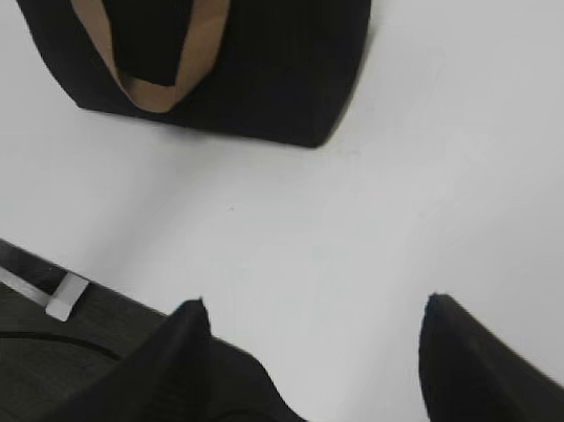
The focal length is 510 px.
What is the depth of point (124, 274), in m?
0.397
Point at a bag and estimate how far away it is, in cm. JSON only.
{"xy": [246, 73], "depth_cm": 38.5}
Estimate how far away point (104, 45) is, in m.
0.383
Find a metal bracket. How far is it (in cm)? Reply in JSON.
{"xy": [58, 298], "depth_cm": 132.4}
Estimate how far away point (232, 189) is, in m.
0.423
